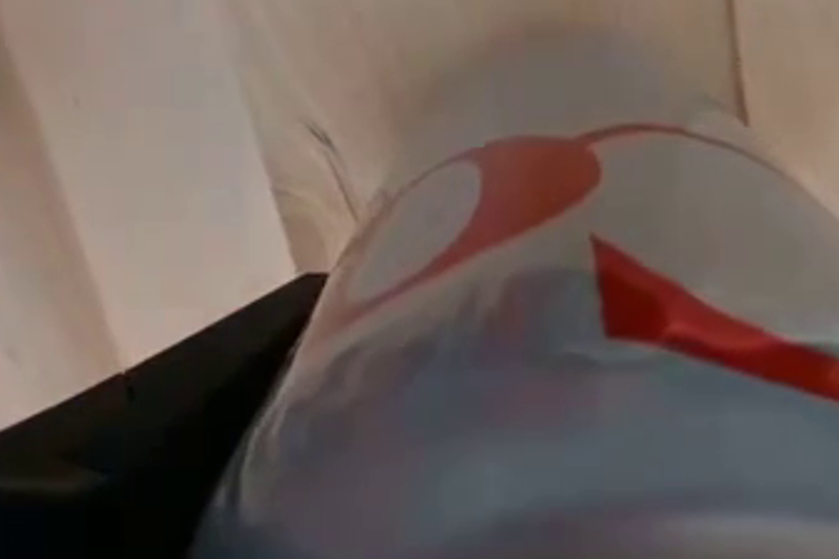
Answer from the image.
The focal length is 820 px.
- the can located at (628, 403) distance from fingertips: 0.054 m
